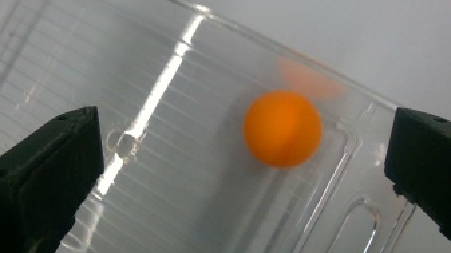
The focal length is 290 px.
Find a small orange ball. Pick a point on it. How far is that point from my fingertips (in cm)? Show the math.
Where the fingertips would meet: at (242, 117), depth ~ 11.4 cm
Small orange ball: at (281, 122), depth ~ 13.7 cm
Forward = object depth - fingertip depth = 13.7 - 11.4 = 2.3 cm
Right of the fingertips ~ 2.0 cm
Down from the fingertips ~ 0.4 cm
Distance = sqrt(forward**2 + right**2 + down**2) = sqrt(2.3**2 + 2.0**2 + 0.4**2) = 3.1 cm
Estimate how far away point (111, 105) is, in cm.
19.4
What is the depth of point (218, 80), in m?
0.186
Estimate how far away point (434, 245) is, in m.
0.162
